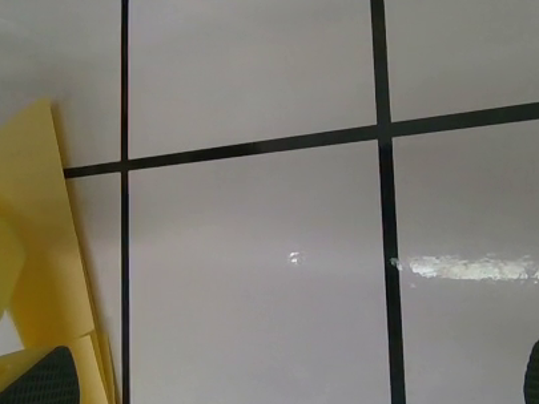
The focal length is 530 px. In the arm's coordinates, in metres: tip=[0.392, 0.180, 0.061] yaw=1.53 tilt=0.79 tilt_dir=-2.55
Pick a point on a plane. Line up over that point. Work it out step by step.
Plane: pixel (44, 239)
Spot straight below the gripper: (399, 334)
Gap right in the image: about -0.145 m
Gap up in the image: about 0.029 m
Image right, in the arm's axes = (cos(yaw), sin(yaw)) = (cos(1.53), sin(1.53)) = (0.041, 0.999)
Image up, in the arm's axes = (-sin(yaw), cos(yaw)) = (-0.999, 0.041)
Move = gap right * image right + gap up * image up = -0.145 * (0.041, 0.999) + 0.029 * (-0.999, 0.041) = (-0.035, -0.144) m
Target = tip + move = (0.392, 0.180) + (-0.035, -0.144) = (0.357, 0.036) m
Distance to move = sqrt((-0.035)^2 + (-0.144)^2) = 0.148 m
Lined up before moving (within 0.02 m)? 0.148 >= 0.02, so no
